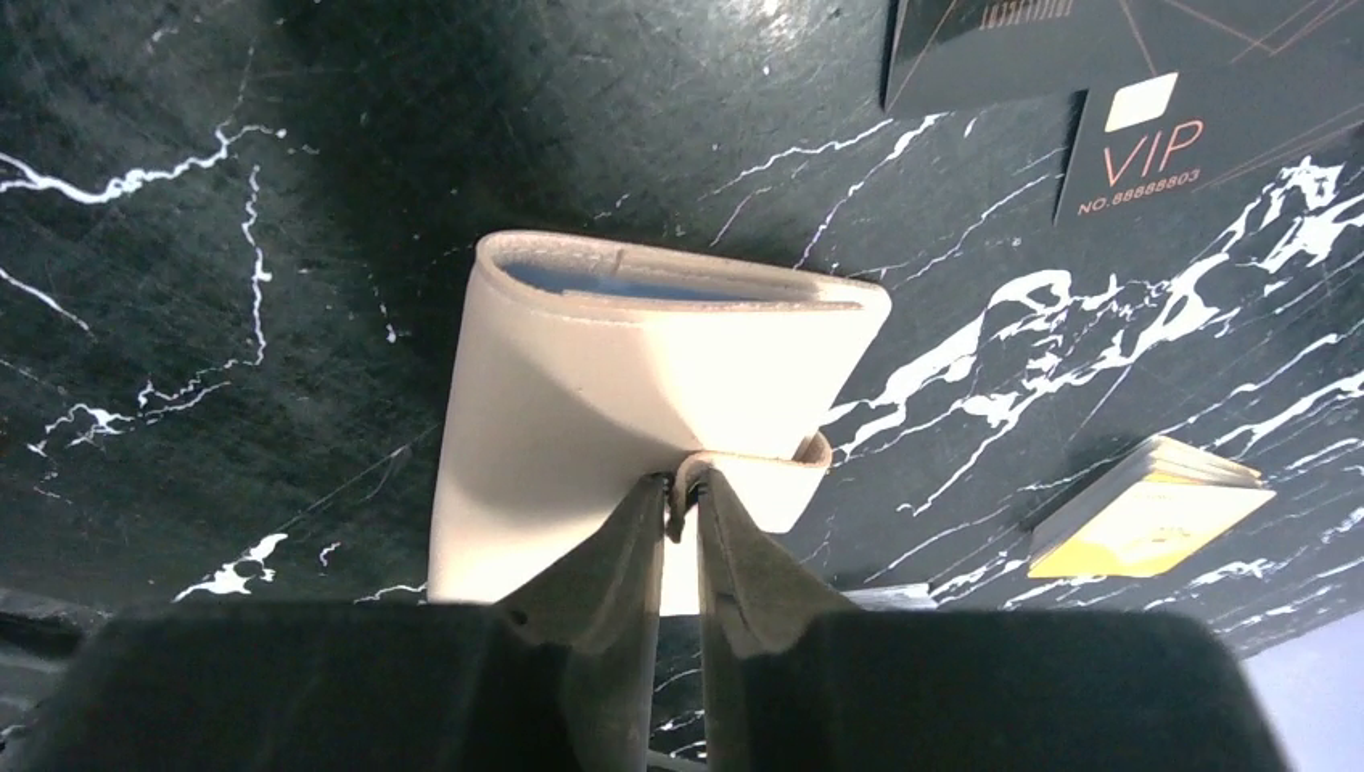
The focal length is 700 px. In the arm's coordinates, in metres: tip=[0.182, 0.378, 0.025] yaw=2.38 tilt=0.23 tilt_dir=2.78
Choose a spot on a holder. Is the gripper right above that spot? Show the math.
Holder: at (644, 386)
Spot straight below the gripper: (661, 436)
Error right in the picture ≈ -0.006 m
Error up in the picture ≈ 0.033 m
Picture right, in the arm's axes = (cos(yaw), sin(yaw)) = (cos(2.38), sin(2.38)) = (-0.724, 0.690)
Picture up, in the arm's axes = (-sin(yaw), cos(yaw)) = (-0.690, -0.724)
Move = error right · picture right + error up · picture up = -0.006 · (-0.724, 0.690) + 0.033 · (-0.690, -0.724) = (-0.018, -0.028) m
Target = tip + move = (0.182, 0.378) + (-0.018, -0.028) = (0.164, 0.350) m
Length of the move = √((-0.018)² + (-0.028)²) = 0.033 m
Lined up (within 0.02 m)? 0.033 ≥ 0.02, so no
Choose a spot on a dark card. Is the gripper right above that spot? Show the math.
Dark card: at (1189, 153)
Spot straight below the gripper: (661, 436)
Error right in the picture ≈ 0.107 m
Error up in the picture ≈ 0.057 m
Picture right, in the arm's axes = (cos(yaw), sin(yaw)) = (cos(2.38), sin(2.38)) = (-0.724, 0.690)
Picture up, in the arm's axes = (-sin(yaw), cos(yaw)) = (-0.690, -0.724)
Move = error right · picture right + error up · picture up = 0.107 · (-0.724, 0.690) + 0.057 · (-0.690, -0.724) = (-0.117, 0.033) m
Target = tip + move = (0.182, 0.378) + (-0.117, 0.033) = (0.065, 0.411) m
Length of the move = √((-0.117)² + 0.033²) = 0.122 m
Lined up (within 0.02 m)? 0.122 ≥ 0.02, so no
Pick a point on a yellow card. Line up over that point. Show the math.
Yellow card: at (1150, 515)
Spot straight below the gripper: (661, 436)
Error right in the picture ≈ 0.171 m
Error up in the picture ≈ -0.079 m
Picture right, in the arm's axes = (cos(yaw), sin(yaw)) = (cos(2.38), sin(2.38)) = (-0.724, 0.690)
Picture up, in the arm's axes = (-sin(yaw), cos(yaw)) = (-0.690, -0.724)
Move = error right · picture right + error up · picture up = 0.171 · (-0.724, 0.690) + (-0.079) · (-0.690, -0.724) = (-0.069, 0.175) m
Target = tip + move = (0.182, 0.378) + (-0.069, 0.175) = (0.113, 0.553) m
Length of the move = √((-0.069)² + 0.175²) = 0.188 m
Lined up to begin with (within 0.02 m)? 0.188 ≥ 0.02, so no
